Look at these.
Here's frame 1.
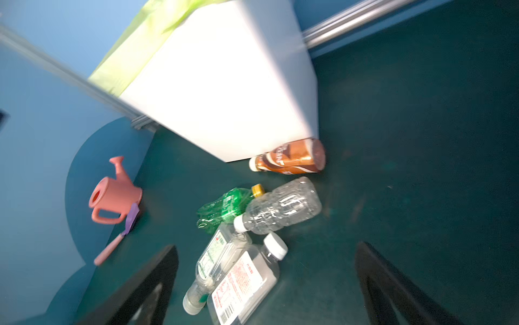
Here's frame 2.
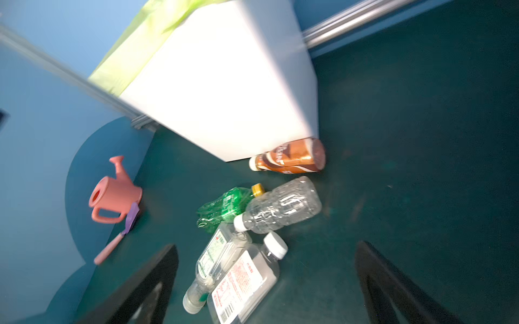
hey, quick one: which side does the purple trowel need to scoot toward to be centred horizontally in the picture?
Right.
